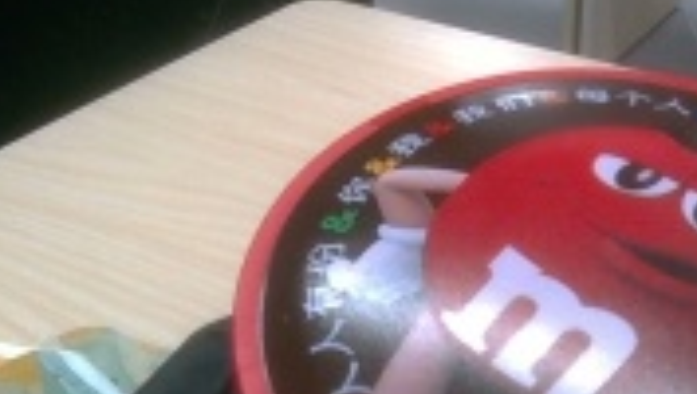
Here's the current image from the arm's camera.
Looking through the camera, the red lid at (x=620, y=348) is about 7 centimeters away.
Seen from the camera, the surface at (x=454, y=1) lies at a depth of 215 centimeters.
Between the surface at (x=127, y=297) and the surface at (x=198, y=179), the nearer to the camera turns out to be the surface at (x=127, y=297).
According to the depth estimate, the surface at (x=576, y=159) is 9 centimeters from the camera.
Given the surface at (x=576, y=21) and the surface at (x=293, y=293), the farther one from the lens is the surface at (x=576, y=21).
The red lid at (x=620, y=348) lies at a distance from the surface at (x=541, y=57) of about 48 centimeters.
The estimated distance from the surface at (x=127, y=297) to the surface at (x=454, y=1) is 189 centimeters.
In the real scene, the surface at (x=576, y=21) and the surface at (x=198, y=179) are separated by 141 centimeters, point to point.
